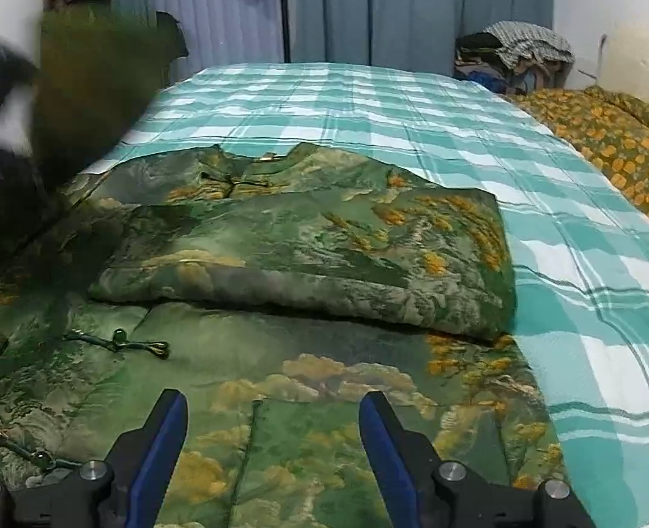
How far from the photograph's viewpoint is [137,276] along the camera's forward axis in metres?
0.255

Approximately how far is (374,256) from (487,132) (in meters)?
0.722

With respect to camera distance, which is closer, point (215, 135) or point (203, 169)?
point (203, 169)

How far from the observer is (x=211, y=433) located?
6.61 inches

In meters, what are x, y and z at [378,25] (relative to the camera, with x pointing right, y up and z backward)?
(0.373, 1.427, -1.928)

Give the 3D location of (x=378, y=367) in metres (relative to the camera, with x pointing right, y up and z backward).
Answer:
(0.032, -0.060, -0.213)

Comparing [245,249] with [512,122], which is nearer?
[245,249]

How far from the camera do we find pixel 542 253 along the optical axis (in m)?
0.392

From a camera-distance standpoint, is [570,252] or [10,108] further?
[570,252]

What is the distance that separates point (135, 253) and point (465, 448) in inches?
10.74

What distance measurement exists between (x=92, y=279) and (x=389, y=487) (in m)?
0.281

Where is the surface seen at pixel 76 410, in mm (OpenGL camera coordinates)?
(-136, -80, -165)

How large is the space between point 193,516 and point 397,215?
0.277m

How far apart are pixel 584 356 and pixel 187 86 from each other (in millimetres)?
1330

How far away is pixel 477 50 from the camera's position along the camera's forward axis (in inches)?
74.19

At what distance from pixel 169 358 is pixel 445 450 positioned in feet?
0.540

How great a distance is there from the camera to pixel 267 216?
33.4 cm

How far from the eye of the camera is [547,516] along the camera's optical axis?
0.183 ft

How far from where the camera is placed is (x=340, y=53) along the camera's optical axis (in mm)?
2089

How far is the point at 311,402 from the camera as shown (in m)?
0.190

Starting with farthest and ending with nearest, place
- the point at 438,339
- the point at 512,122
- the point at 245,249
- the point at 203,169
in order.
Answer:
the point at 512,122, the point at 203,169, the point at 245,249, the point at 438,339

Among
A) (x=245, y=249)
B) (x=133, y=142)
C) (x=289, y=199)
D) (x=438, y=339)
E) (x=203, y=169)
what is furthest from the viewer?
(x=133, y=142)

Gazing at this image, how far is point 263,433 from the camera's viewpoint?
0.171m
